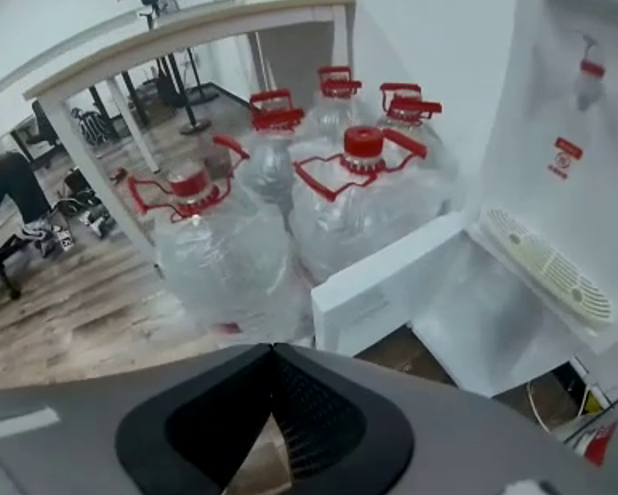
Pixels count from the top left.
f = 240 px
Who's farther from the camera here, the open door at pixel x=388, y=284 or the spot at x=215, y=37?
That would be the spot at x=215, y=37.

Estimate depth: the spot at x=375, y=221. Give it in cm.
Approximately 39.1 centimetres.

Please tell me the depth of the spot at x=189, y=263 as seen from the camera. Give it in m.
It's roughly 0.361 metres from the lens.

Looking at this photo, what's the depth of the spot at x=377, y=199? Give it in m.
About 0.381 metres from the camera.

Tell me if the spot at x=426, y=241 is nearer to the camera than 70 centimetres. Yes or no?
Yes.

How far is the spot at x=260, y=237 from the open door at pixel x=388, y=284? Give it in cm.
I'd say 21.7 centimetres.

